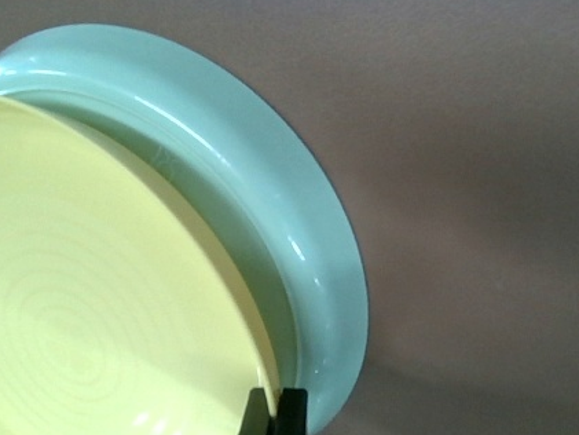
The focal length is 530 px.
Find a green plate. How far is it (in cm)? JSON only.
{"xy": [274, 200], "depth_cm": 15.1}
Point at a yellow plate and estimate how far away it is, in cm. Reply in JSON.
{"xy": [40, 311], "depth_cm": 18.0}
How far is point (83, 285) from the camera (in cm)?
17.0
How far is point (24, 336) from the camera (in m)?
0.186
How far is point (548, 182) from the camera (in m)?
0.142
